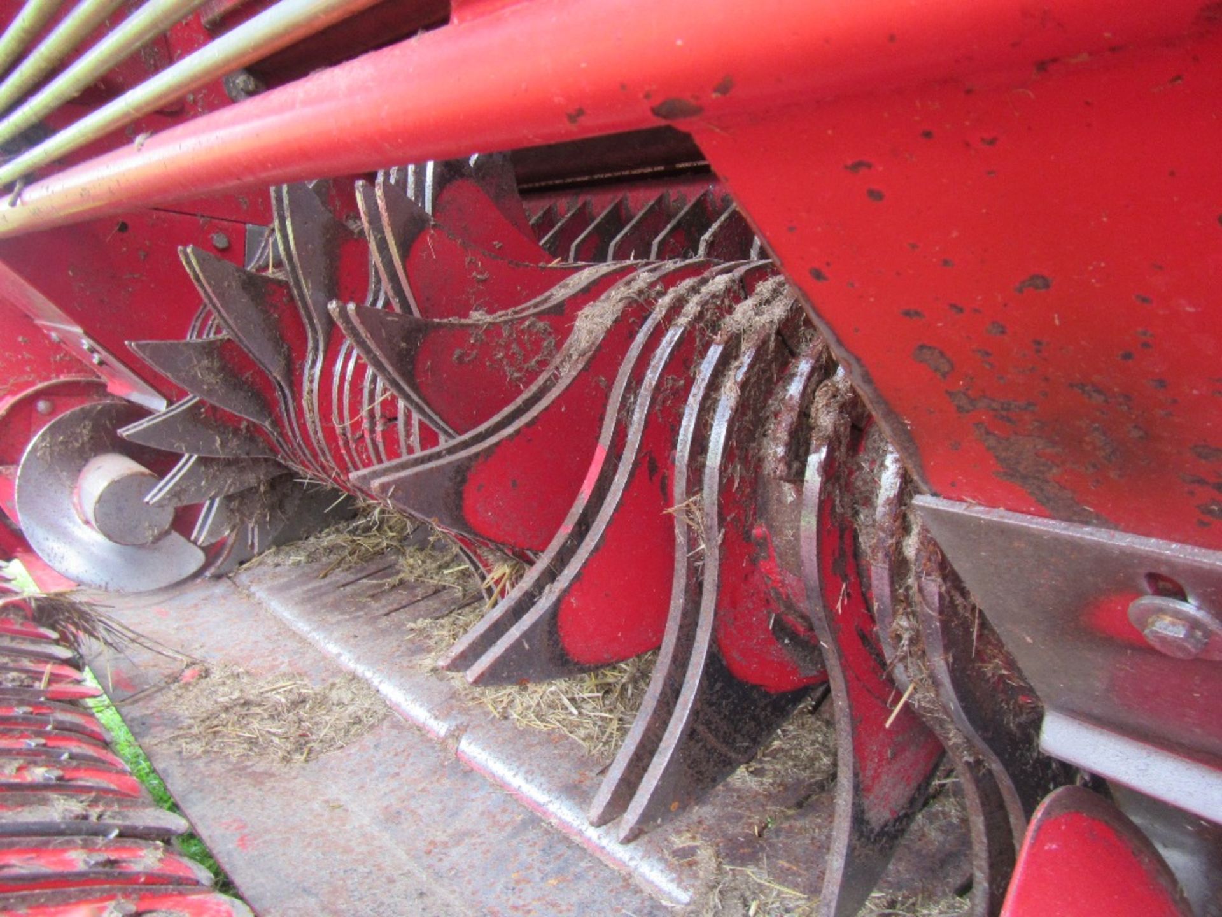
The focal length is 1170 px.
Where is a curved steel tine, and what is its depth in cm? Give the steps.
Position in the image: (718, 649)
Edge pixels: (698, 796), (766, 283)
Apparent size = sqrt((766 - 698)**2 + (796 - 283)**2) = 517 px
Physical size ~ 41.0 cm
Depth = focal length * physical size / apparent size = 1170 * 41.0 / 517 = 92.8 cm
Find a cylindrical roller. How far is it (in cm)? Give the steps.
Position in the image: (121, 500)
Edge pixels: (86, 462), (156, 538)
Apparent size = sqrt((156 - 86)**2 + (538 - 462)**2) = 103 px
Physical size ~ 14.4 cm
Depth = focal length * physical size / apparent size = 1170 * 14.4 / 103 = 163.6 cm
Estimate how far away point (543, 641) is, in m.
0.943
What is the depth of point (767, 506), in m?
0.928
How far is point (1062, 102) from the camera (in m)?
0.536
